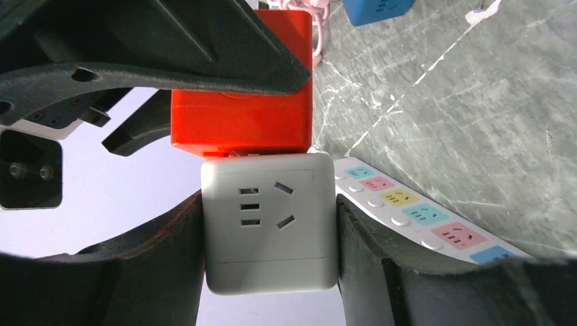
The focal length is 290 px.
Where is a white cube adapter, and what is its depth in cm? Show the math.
Location: (269, 204)
Edges: (267, 156), (273, 292)
Size in pixels = sqrt((273 - 267)^2 + (292 - 156)^2) = 136 px
Real size: about 5.6 cm
Depth = focal length * real size / size in pixels = 290 * 5.6 / 136 = 11.9 cm
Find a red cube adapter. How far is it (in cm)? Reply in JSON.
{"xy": [225, 123], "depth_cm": 12.1}
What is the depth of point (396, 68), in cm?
33.1
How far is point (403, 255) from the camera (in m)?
0.074
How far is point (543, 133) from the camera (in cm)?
20.6
